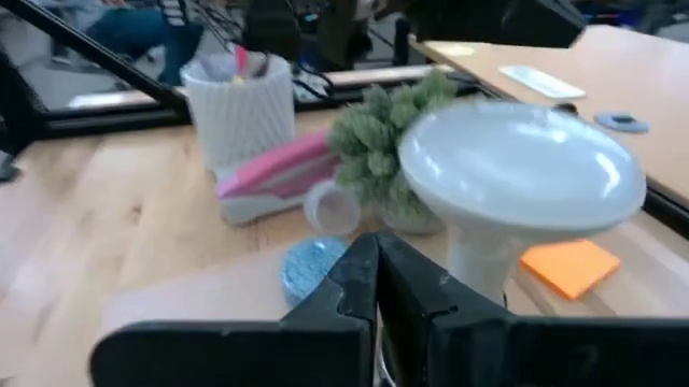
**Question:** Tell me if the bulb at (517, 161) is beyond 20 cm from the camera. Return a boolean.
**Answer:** False

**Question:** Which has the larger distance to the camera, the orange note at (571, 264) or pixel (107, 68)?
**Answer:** Pixel (107, 68)

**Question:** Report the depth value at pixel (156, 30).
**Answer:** Approximately 185.1 cm

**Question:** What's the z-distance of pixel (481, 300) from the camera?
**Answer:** Approximately 6.3 cm

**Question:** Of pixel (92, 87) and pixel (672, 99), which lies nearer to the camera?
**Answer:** Pixel (672, 99)

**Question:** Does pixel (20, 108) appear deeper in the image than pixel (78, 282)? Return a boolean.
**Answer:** True

